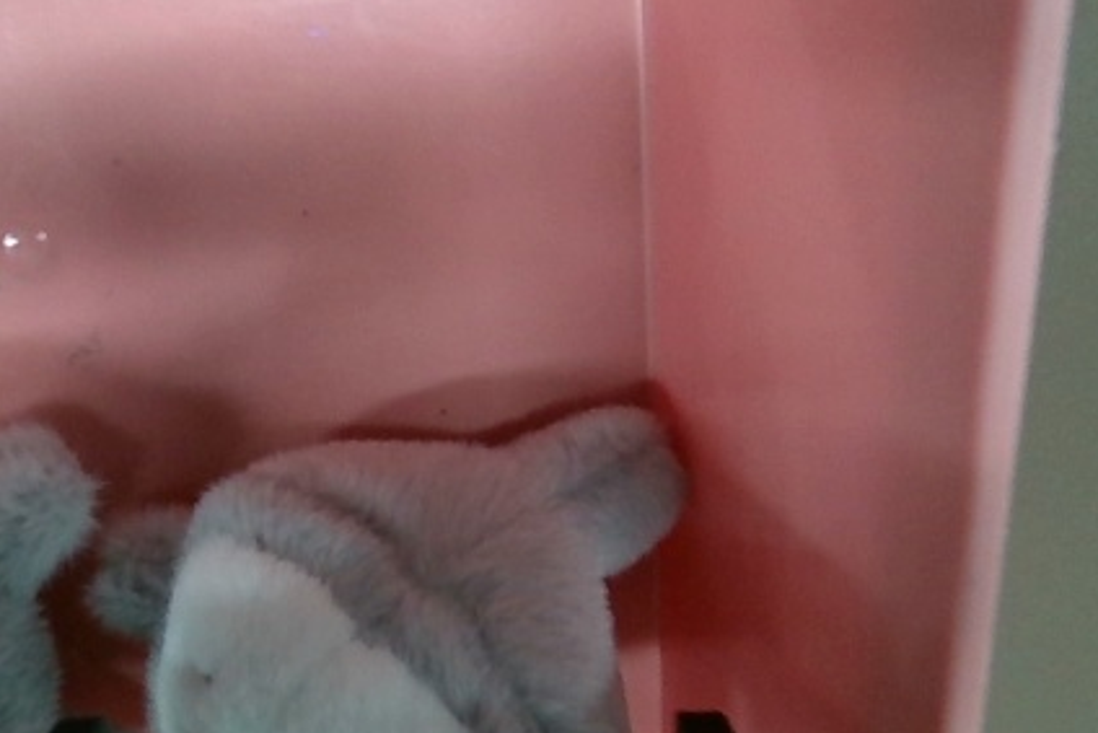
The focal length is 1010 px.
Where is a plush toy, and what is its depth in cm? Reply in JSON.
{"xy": [387, 705], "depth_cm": 14.0}
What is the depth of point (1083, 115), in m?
0.177
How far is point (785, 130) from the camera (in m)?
0.120
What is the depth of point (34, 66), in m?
0.165
